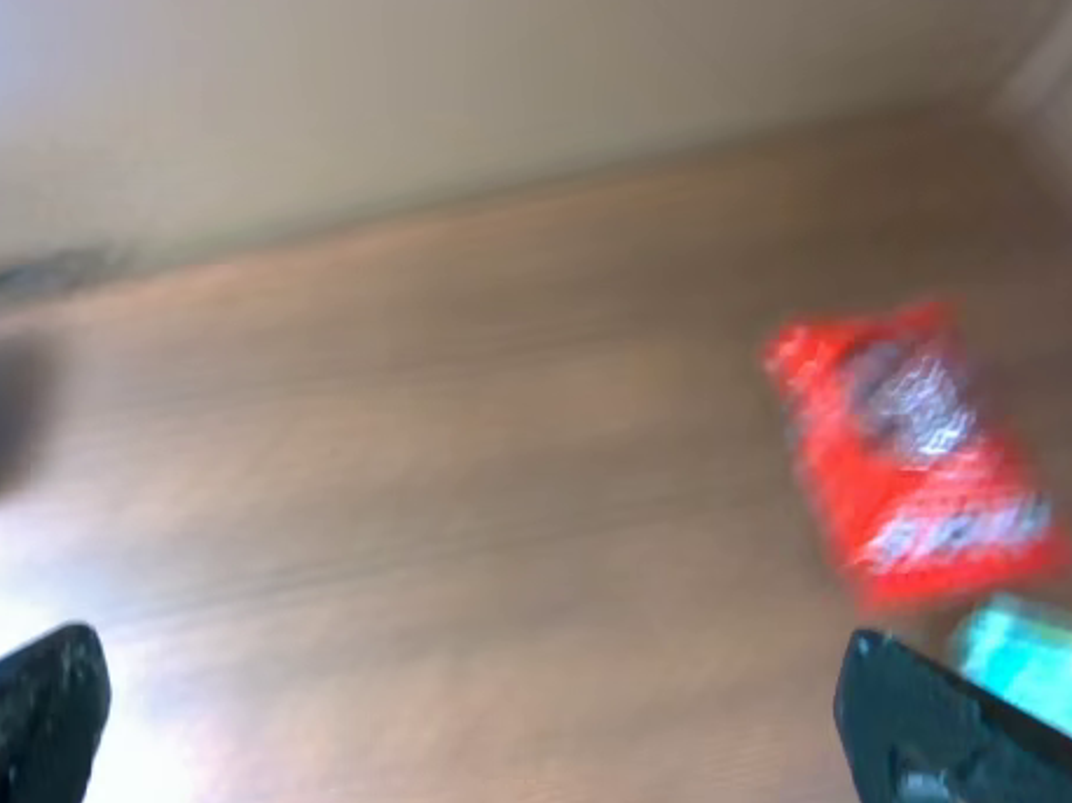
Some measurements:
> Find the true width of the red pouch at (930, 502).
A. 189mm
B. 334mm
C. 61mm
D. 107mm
D
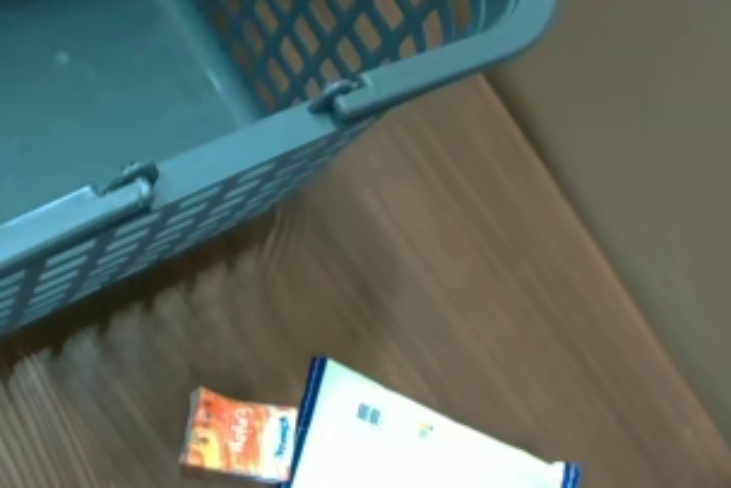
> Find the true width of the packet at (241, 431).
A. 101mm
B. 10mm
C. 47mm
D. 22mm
C
